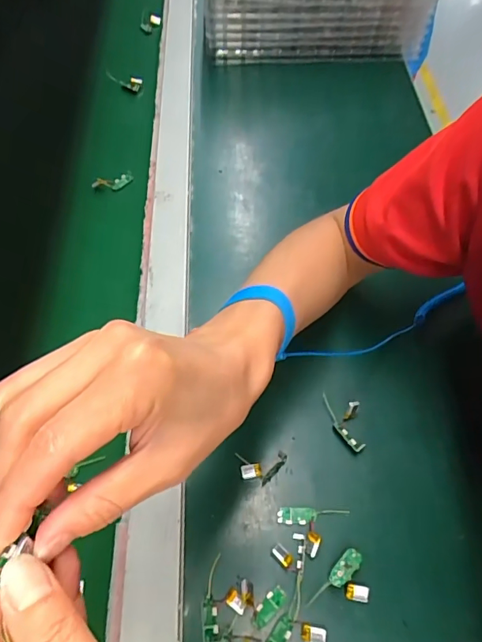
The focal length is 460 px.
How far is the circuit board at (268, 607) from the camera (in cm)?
31.4
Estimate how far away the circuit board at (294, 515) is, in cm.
34.3
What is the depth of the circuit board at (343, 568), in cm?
32.1
